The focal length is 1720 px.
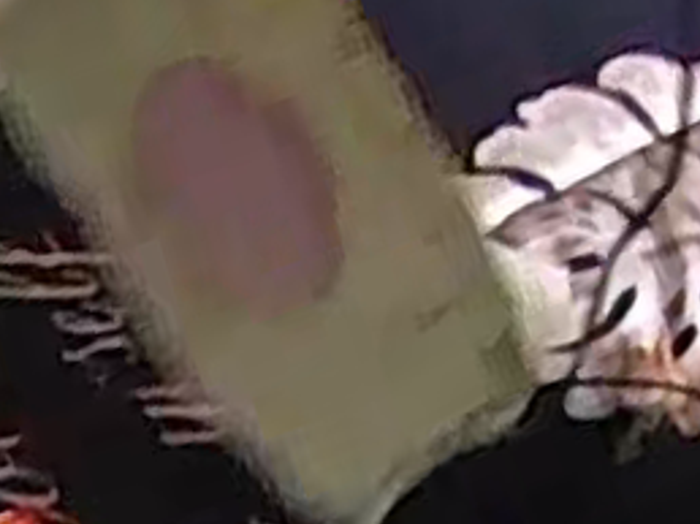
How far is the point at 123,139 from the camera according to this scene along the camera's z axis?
63.0 cm

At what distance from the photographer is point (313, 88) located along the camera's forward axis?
61.5cm

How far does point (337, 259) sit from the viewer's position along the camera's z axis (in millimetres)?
633

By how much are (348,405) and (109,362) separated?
14.52 inches

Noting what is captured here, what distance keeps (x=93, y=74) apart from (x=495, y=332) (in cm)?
17.2

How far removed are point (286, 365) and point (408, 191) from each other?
82mm

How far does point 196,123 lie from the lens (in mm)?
626

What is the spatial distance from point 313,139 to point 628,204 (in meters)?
0.52

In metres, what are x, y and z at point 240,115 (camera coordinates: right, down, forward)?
(-0.040, -0.053, 0.623)

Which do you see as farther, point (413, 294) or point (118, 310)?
point (118, 310)

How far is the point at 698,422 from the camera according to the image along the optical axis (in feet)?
3.31

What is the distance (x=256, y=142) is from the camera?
62.7 cm

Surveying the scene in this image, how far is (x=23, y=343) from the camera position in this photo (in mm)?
1071

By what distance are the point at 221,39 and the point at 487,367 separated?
0.496 ft

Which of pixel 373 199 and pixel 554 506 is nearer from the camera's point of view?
pixel 373 199

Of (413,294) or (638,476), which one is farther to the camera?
(638,476)

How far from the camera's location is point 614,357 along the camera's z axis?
3.393ft

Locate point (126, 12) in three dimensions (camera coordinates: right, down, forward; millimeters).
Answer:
(-80, -89, 607)

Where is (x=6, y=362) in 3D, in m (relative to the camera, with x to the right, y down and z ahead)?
(-0.215, 0.063, 1.069)

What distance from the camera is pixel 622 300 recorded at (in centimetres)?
104.3
